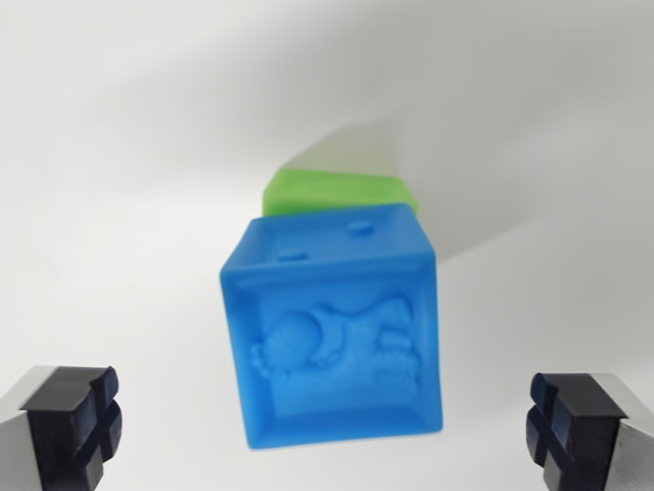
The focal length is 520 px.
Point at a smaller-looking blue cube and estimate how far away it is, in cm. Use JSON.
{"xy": [330, 291], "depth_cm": 13.4}
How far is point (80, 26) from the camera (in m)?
0.207
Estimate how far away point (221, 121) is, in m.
0.217
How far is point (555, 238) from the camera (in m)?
0.232
